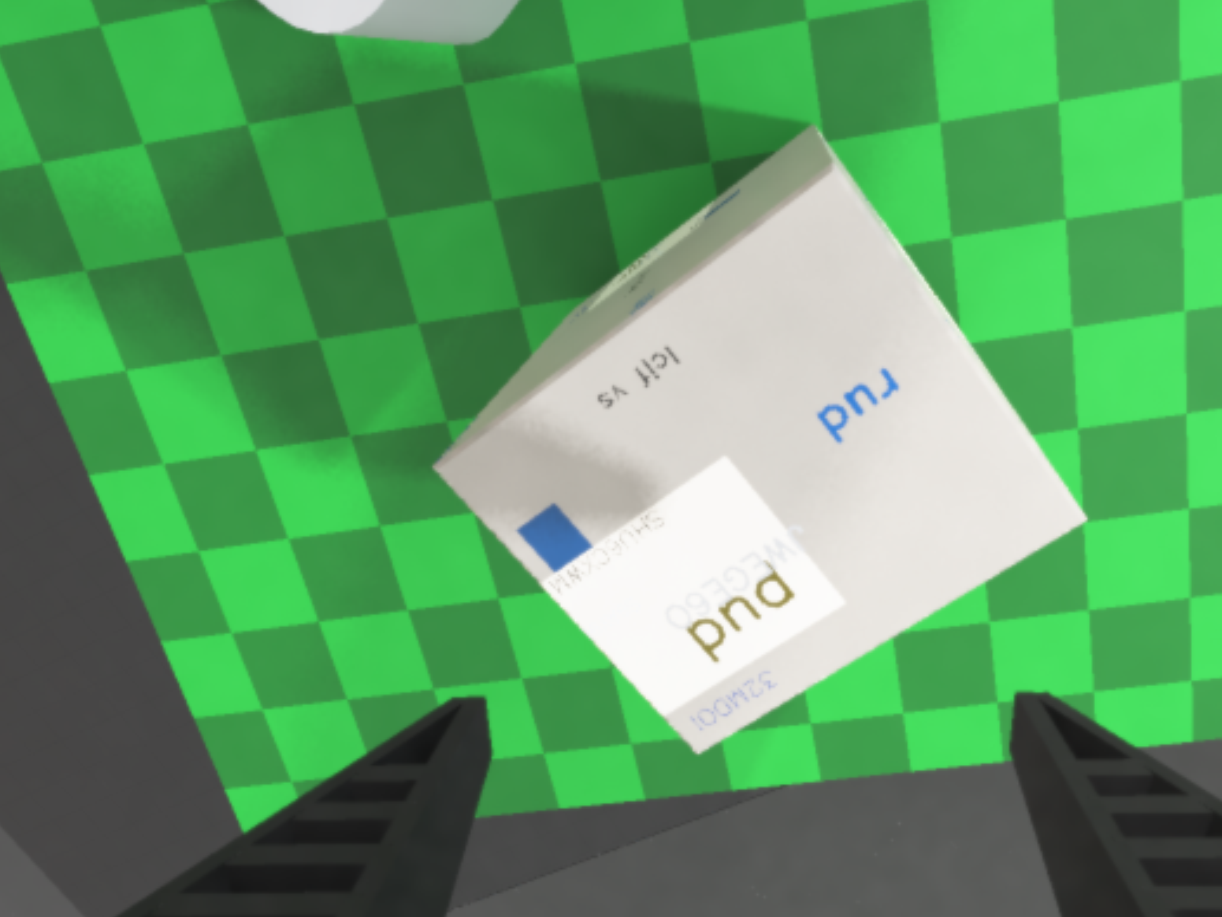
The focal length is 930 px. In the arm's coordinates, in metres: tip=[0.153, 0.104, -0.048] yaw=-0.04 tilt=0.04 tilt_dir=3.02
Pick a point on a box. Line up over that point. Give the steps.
Box: at (757, 452)
Where the gripper would land: (760, 535)
Error right in the picture ≈ -0.001 m
Error up in the picture ≈ 0.014 m
Picture right, in the arm's axes = (cos(yaw), sin(yaw)) = (cos(-0.04), sin(-0.04)) = (0.999, -0.040)
Picture up, in the arm's axes = (-sin(yaw), cos(yaw)) = (0.040, 0.999)
Move = error right · picture right + error up · picture up = -0.001 · (0.999, -0.040) + 0.014 · (0.040, 0.999) = (0.000, 0.014) m
Goal = tip + move = (0.153, 0.104) + (0.000, 0.014) = (0.153, 0.118) m
Distance to move = √(0.000² + 0.014²) = 0.014 m
Lined up already (within 0.02 m)? 0.014 < 0.02, so yes
